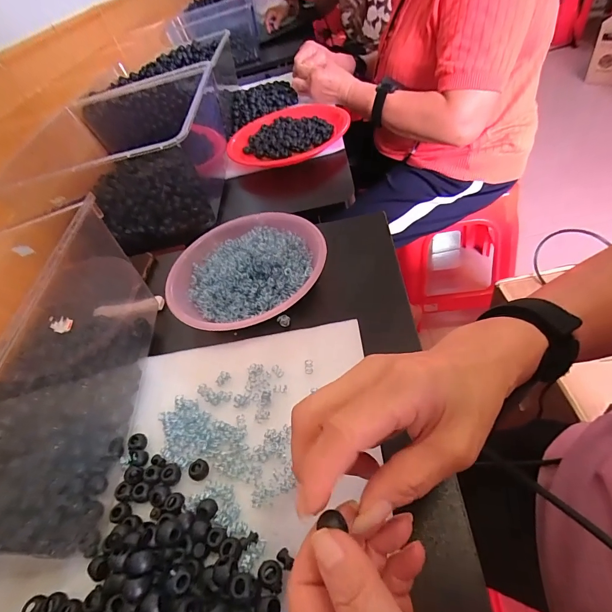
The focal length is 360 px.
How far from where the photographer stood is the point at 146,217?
570 mm

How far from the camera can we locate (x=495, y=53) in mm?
593

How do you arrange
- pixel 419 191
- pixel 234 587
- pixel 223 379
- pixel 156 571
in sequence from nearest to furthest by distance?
pixel 234 587
pixel 156 571
pixel 223 379
pixel 419 191

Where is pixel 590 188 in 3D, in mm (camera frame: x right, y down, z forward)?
(1243, -513, 1549)

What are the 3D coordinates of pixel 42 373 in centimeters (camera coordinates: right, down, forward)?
(-28.2, 7.3, 38.3)

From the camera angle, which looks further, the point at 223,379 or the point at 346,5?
the point at 346,5

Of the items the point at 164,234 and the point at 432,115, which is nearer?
the point at 164,234

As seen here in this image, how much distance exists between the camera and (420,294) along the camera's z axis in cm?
113.2

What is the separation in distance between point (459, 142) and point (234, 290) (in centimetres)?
55.5

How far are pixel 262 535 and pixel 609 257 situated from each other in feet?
1.087

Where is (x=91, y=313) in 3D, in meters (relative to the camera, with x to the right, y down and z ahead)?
(-0.276, 0.010, 0.461)

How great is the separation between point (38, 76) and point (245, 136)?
2.117 feet

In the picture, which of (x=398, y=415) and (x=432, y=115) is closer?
(x=398, y=415)

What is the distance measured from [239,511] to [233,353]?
14.8cm

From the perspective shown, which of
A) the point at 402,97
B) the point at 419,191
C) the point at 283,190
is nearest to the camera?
the point at 283,190

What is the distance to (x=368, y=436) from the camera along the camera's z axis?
16.3 cm

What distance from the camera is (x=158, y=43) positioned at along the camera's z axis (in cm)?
119.7

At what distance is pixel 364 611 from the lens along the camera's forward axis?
139mm

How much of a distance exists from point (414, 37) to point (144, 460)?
83.5cm

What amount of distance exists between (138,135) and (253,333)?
23.90 inches

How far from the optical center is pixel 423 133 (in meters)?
0.704

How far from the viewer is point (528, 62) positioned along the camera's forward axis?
26.97 inches

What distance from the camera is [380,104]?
720 millimetres
